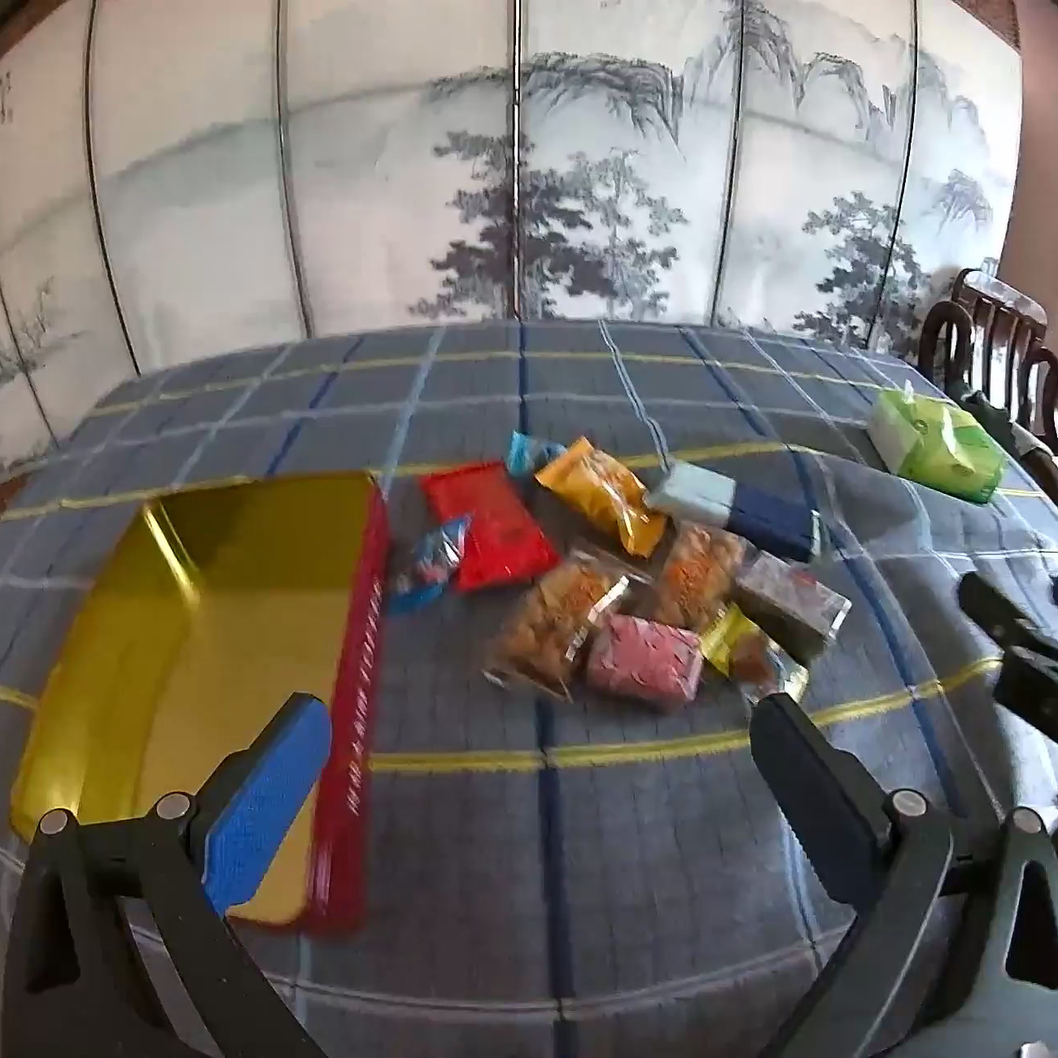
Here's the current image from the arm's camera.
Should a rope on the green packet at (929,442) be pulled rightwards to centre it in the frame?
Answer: no
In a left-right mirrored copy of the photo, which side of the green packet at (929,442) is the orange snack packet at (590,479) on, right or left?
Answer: right
